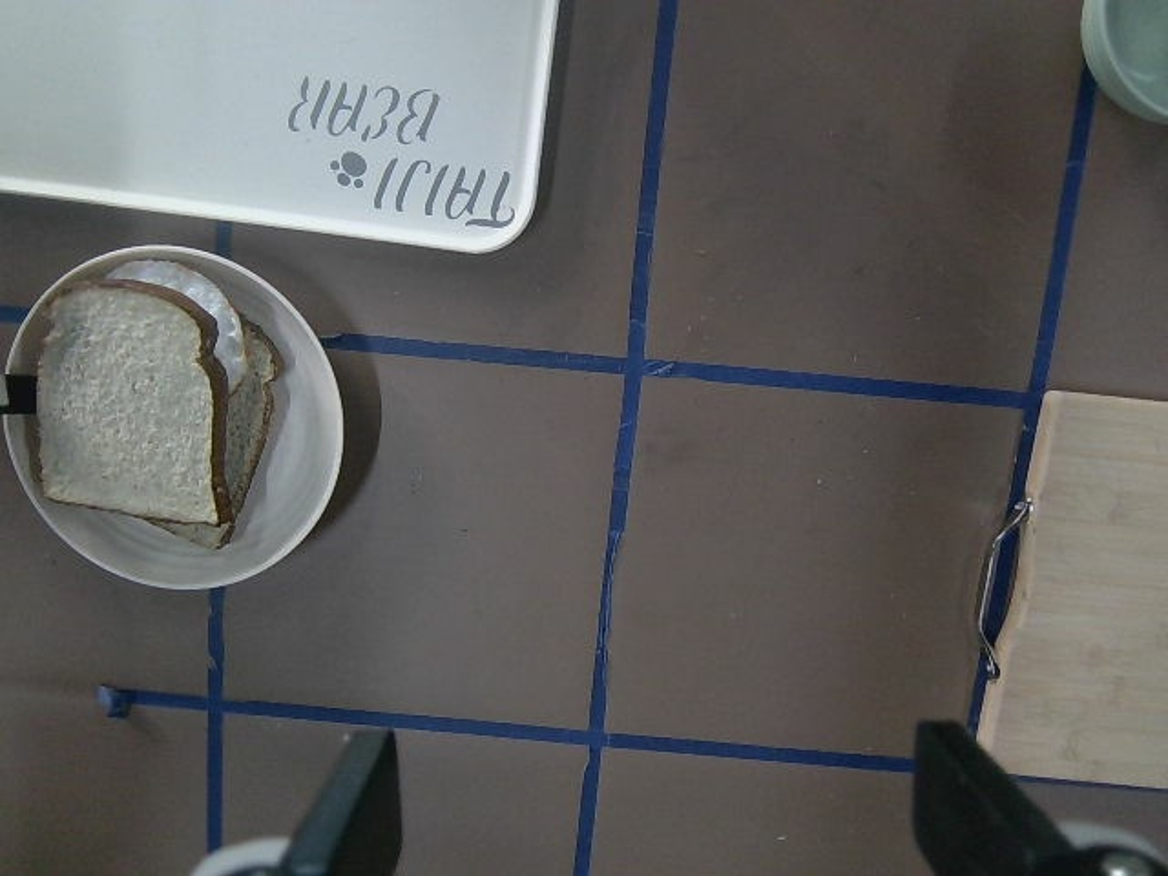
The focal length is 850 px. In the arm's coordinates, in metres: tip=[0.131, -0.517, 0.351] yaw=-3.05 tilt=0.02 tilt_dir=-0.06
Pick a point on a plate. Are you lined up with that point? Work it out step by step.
Plate: pixel (294, 482)
Where the gripper would land: (621, 470)
Offset right in the picture: about -0.197 m
Offset up in the picture: about -0.003 m
Picture right, in the arm's axes = (cos(yaw), sin(yaw)) = (cos(-3.05), sin(-3.05)) = (-0.996, -0.091)
Picture up, in the arm's axes = (-sin(yaw), cos(yaw)) = (0.091, -0.996)
Move = offset right * picture right + offset up * picture up = -0.197 * (-0.996, -0.091) + (-0.003) * (0.091, -0.996) = (0.196, 0.021) m
New position = tip + move = (0.131, -0.517) + (0.196, 0.021) = (0.327, -0.496) m
Length of the move = sqrt(0.196^2 + 0.021^2) = 0.197 m
Lined up (within 0.02 m)? 0.197 >= 0.02, so no
